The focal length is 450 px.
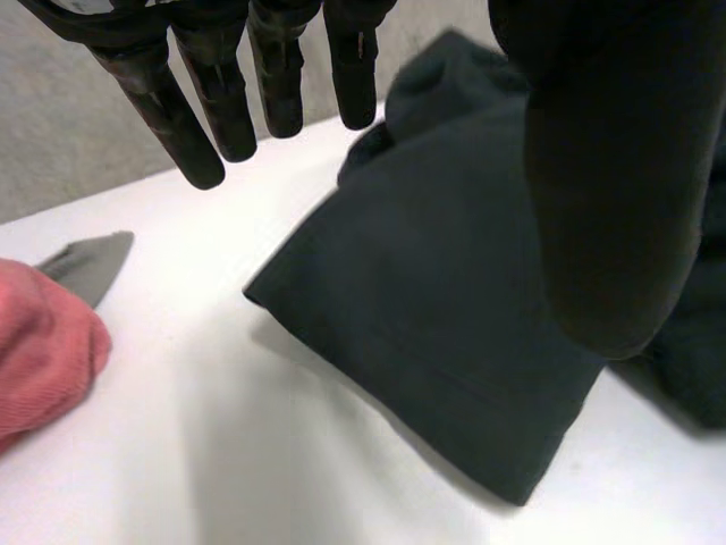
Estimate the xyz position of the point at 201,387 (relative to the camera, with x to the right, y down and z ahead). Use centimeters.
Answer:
(-10.2, 7.0, 27.7)

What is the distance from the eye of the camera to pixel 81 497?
0.227m

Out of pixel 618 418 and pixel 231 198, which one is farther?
pixel 231 198

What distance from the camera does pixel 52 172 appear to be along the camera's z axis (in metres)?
0.571

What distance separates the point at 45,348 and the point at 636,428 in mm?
344

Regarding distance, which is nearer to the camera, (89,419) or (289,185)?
(89,419)

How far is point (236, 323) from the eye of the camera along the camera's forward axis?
1.065 ft

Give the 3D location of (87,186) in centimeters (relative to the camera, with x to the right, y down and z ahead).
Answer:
(-37.3, -12.1, 59.6)

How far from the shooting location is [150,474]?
0.764 ft

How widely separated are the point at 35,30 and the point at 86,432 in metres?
0.486

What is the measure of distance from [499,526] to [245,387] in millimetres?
159

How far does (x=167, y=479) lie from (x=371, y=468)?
0.107 m

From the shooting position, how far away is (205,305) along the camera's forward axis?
347 millimetres

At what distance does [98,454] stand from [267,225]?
254mm

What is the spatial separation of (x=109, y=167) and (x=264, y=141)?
0.702 ft

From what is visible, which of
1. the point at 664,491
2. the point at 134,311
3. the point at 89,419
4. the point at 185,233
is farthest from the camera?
the point at 185,233

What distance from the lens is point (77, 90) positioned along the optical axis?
0.541 m

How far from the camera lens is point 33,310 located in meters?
0.284

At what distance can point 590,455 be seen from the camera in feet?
0.698

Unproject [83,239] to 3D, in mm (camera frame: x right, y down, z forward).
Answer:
(-306, -41, 482)

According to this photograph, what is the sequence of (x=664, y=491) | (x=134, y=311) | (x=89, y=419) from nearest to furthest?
(x=664, y=491) → (x=89, y=419) → (x=134, y=311)

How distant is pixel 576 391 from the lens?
0.205 metres
